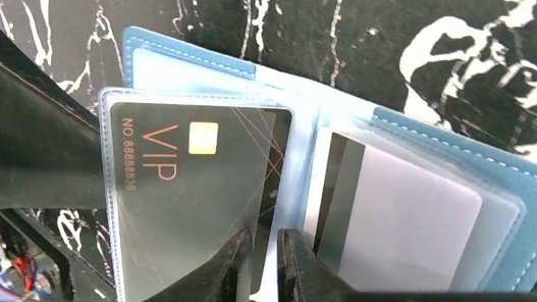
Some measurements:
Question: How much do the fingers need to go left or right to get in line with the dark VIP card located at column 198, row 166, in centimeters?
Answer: 1.9 to the left

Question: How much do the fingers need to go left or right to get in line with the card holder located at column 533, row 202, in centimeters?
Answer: 7.1 to the right

